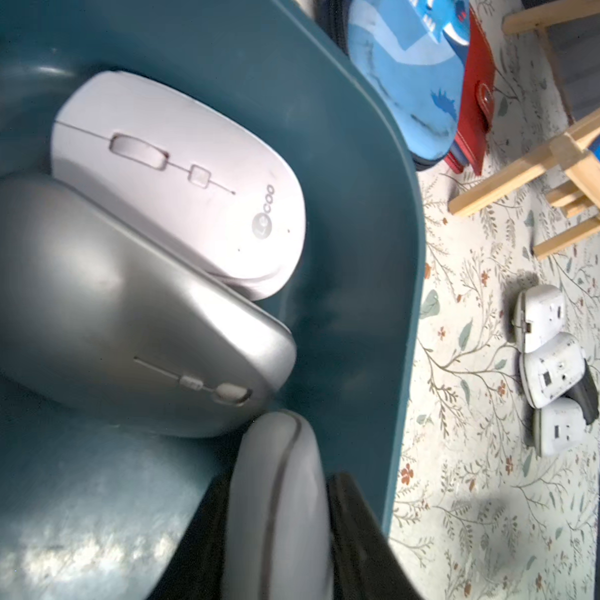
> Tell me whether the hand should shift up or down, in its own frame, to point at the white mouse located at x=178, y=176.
up
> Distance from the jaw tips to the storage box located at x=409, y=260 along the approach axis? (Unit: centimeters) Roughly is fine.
6 centimeters
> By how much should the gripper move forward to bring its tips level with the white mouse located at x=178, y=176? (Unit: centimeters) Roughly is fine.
5 centimeters
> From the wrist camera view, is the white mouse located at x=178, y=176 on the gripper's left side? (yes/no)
yes
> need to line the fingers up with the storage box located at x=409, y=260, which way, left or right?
right
